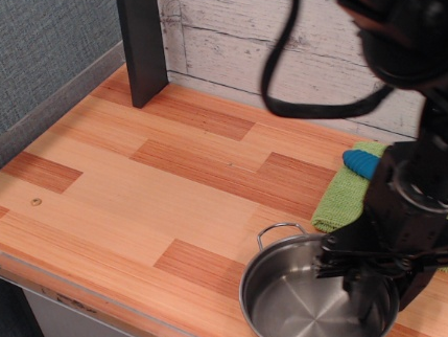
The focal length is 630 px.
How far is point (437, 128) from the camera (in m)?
0.324
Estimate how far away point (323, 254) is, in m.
0.374
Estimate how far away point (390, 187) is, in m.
0.362
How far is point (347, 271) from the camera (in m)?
0.386
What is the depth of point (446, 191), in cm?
32.8
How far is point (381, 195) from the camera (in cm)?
37.2
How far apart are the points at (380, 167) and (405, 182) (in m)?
0.031
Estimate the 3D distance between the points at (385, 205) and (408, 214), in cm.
2.4
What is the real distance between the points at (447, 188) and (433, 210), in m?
0.014
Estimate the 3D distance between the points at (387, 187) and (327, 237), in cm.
4.5
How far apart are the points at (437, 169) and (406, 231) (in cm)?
4.6
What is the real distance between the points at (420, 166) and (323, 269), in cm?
8.6
